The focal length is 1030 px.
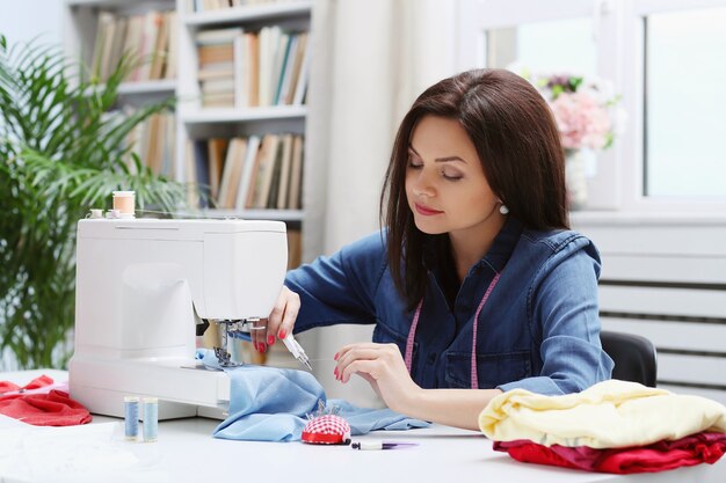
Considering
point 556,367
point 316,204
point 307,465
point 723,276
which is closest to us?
point 307,465

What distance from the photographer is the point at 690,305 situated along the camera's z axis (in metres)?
2.87

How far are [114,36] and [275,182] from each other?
111 cm

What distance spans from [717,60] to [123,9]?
2.66m

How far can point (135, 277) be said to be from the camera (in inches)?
65.6

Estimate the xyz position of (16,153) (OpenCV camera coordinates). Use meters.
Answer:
(-1.11, -0.28, 3.30)

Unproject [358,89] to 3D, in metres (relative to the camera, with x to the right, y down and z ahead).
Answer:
(-0.01, -0.51, 3.49)

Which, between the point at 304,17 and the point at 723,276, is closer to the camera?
the point at 723,276

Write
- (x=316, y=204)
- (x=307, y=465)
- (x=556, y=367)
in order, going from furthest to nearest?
(x=316, y=204), (x=556, y=367), (x=307, y=465)

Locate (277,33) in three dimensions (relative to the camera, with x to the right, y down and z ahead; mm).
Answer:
(-317, -777, 3836)

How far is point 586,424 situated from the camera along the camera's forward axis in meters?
1.24

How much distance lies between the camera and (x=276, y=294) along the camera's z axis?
159 cm

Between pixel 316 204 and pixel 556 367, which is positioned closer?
pixel 556 367

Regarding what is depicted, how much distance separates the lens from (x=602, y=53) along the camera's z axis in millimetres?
3252

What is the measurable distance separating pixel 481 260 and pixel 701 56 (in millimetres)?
1718

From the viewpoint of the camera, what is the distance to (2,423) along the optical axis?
1.57 metres

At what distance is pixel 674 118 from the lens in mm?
3223

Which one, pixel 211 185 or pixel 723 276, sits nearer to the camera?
pixel 723 276

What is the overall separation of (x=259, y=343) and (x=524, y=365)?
46 centimetres

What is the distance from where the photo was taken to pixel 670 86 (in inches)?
127

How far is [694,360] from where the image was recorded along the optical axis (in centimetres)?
287

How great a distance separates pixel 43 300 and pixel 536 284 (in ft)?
7.03

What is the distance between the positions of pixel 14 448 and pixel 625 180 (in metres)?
2.34
